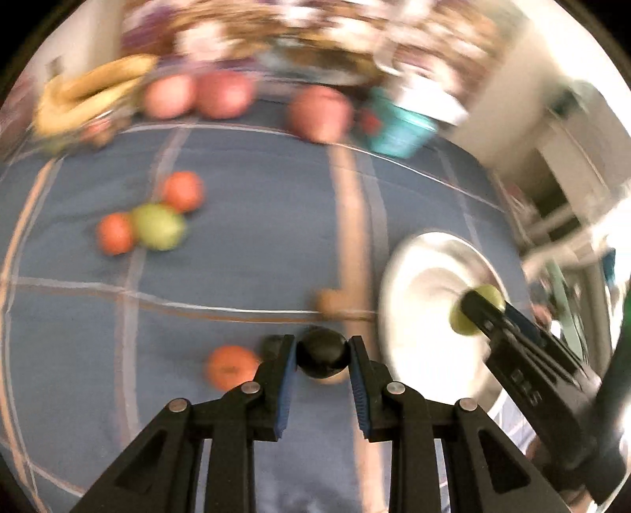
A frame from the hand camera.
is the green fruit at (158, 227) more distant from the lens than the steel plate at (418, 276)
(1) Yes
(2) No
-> 2
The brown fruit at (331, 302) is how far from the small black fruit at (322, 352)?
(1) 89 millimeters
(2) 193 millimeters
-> 1
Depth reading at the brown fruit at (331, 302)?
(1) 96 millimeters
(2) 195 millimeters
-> 2
